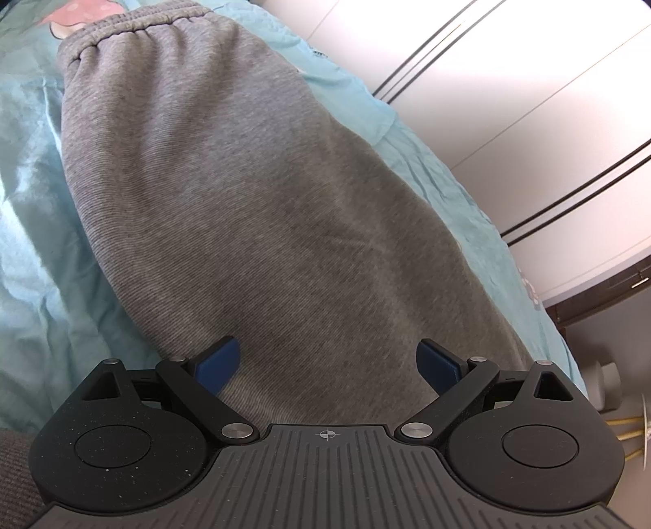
- I'd like the distance from the camera to the grey ribbed-knit sweatpants @ <252, 203>.
- 177 millimeters
- Ranking the surface at <256, 300> and the surface at <586, 282> by distance from the camera, which comes out farther?
- The surface at <586, 282>
- Which is at less depth: the surface at <69, 323> or the surface at <268, 189>?
- The surface at <69, 323>
- So how far away from us is the surface at <556, 151> in this picture?
- 919 millimeters
- Could you check which is nearer to the camera, the surface at <492, 189> or the surface at <459, 187>?
- The surface at <459, 187>
- How much distance lies between the grey ribbed-knit sweatpants @ <252, 203> and the surface at <586, 282>, point to point?
- 1757 millimeters
